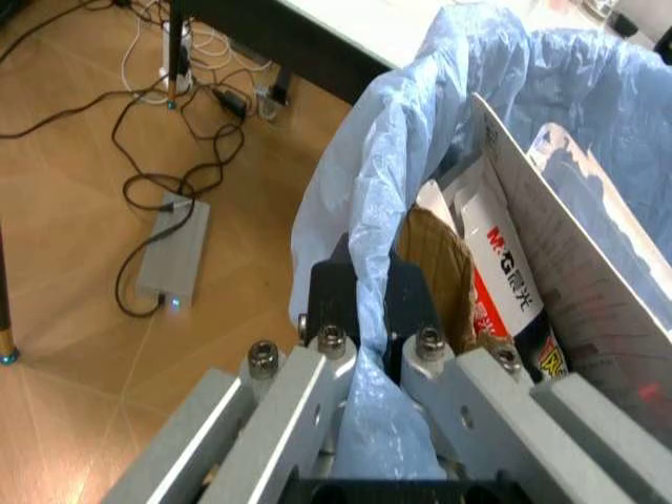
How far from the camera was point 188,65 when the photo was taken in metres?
1.206

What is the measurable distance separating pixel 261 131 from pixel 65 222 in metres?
0.689

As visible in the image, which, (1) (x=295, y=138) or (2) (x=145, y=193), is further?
(1) (x=295, y=138)

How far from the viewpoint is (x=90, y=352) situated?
0.791 m

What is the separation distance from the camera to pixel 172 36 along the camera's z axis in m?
1.044

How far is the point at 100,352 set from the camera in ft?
2.615

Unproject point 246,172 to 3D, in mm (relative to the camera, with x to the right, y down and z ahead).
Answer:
(-311, -220, 1219)

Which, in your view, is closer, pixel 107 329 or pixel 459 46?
pixel 459 46

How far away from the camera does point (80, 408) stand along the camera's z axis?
73.5 cm

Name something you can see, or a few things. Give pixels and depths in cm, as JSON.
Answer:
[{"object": "light-blue bag", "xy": [420, 138], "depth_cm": 12.3}]

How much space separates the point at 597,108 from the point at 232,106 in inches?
52.52

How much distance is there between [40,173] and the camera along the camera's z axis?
3.074 ft

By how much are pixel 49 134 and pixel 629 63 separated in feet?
4.286

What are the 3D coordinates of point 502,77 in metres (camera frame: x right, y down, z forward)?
(0.077, -0.060, 0.152)

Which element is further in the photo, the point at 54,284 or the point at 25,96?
the point at 25,96

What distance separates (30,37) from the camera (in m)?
1.133

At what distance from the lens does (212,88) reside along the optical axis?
134.3cm
